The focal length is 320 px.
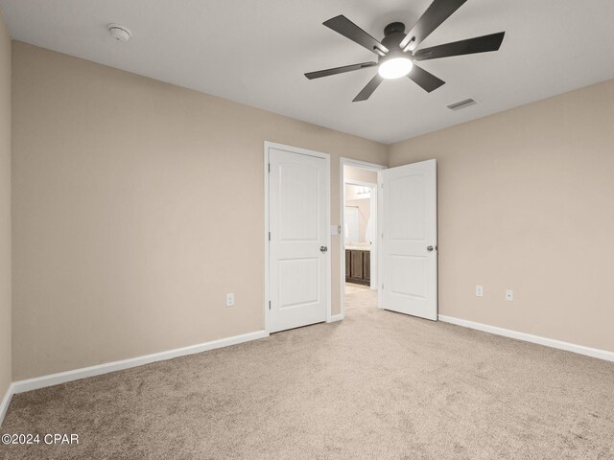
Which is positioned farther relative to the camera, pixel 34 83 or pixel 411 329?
pixel 411 329

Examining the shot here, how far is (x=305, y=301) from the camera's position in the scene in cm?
377

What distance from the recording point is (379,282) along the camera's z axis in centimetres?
465

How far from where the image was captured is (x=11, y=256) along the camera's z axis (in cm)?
217

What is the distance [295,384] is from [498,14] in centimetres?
278

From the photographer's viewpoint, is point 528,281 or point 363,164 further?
point 363,164

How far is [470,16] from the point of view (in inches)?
77.0

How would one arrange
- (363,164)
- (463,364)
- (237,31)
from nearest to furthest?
1. (237,31)
2. (463,364)
3. (363,164)

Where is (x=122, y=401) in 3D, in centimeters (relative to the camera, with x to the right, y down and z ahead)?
(-121, 112, 208)

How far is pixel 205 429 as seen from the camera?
1.78 meters

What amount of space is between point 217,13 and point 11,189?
1825 millimetres

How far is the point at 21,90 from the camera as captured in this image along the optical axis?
2.23 metres

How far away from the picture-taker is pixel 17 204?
2205mm

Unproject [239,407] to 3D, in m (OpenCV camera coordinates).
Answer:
(-0.43, 1.13, 2.01)

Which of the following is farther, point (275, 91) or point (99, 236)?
point (275, 91)

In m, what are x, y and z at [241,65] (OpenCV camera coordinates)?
(-0.53, -1.32, 2.55)

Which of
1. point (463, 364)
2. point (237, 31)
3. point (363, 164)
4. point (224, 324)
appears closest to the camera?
point (237, 31)

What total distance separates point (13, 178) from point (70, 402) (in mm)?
1562

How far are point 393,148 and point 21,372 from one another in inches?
185

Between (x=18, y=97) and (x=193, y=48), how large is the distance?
1254 mm

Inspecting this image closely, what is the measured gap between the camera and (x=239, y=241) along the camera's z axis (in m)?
3.25

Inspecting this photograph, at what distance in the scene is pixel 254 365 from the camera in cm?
265

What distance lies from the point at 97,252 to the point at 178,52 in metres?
1.65
